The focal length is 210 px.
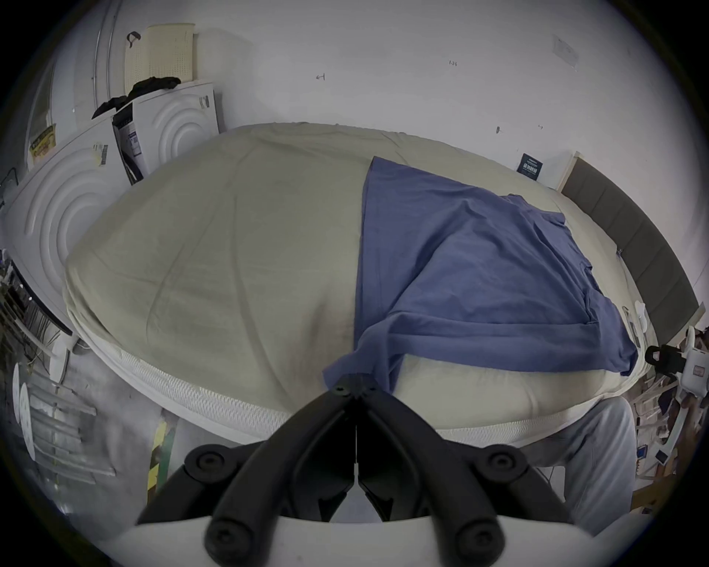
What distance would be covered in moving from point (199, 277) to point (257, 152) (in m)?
0.466

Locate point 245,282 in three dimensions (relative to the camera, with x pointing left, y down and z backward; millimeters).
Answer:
(121, -2, -213)

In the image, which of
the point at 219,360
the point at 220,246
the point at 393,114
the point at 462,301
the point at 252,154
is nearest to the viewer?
the point at 219,360

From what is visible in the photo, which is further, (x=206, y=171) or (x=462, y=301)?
(x=206, y=171)

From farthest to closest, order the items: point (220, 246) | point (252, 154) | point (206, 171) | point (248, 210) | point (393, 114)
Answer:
1. point (393, 114)
2. point (252, 154)
3. point (206, 171)
4. point (248, 210)
5. point (220, 246)

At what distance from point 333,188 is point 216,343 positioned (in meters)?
0.312

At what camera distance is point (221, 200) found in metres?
0.315

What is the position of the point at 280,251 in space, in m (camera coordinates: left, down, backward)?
(0.092, -0.040, -0.247)

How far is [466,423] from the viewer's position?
14.2cm

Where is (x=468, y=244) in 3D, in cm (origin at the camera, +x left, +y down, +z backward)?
(-16.2, -5.8, -26.9)

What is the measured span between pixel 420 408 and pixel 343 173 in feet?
1.399

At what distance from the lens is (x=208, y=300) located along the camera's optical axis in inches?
7.59

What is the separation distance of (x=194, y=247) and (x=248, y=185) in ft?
0.604

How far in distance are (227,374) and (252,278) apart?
0.356ft

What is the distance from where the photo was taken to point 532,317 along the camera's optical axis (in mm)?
206

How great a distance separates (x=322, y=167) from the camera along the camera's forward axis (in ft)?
1.365

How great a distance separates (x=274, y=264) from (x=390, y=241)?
0.493 ft

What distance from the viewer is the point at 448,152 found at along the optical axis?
0.688m

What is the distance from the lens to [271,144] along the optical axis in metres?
0.535

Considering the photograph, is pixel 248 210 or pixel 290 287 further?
pixel 248 210

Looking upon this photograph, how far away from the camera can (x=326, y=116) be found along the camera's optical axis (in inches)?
35.14

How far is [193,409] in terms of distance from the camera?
13.0cm

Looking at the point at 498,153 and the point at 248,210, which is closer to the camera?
the point at 248,210
